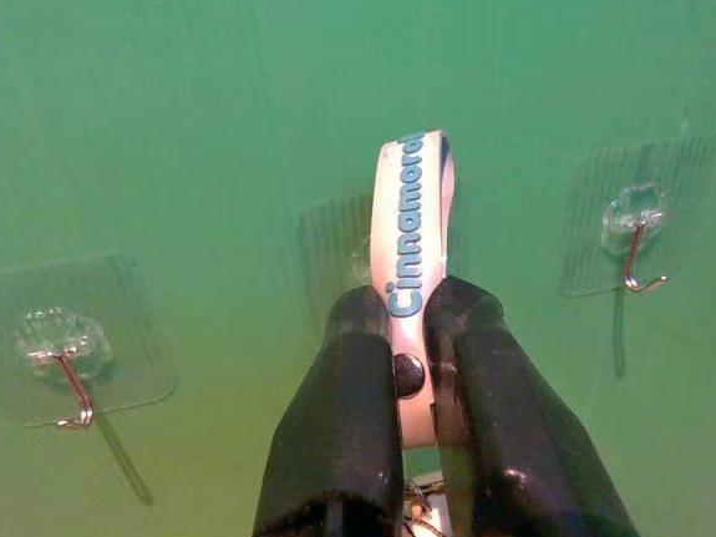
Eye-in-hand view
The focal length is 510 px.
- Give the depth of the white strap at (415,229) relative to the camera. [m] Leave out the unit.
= 0.097
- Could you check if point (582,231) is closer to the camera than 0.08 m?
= No
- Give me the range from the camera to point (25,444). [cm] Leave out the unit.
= 15.1
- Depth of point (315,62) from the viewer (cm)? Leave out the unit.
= 11.6
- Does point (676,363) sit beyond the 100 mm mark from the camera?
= Yes
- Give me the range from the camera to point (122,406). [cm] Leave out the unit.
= 15.3
